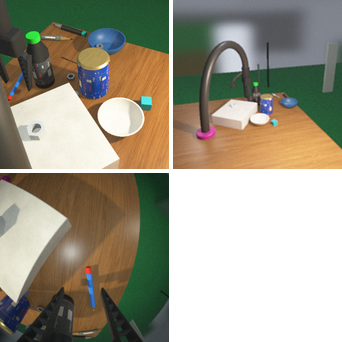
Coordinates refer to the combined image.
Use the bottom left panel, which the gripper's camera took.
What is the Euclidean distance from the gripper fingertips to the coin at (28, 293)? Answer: It's 142 millimeters.
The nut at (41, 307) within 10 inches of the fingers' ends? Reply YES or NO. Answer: YES
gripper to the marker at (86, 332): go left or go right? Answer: For the marker at (86, 332), it's right.
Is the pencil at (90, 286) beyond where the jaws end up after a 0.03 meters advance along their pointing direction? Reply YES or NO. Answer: NO
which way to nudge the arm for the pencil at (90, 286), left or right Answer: Right, that's it.
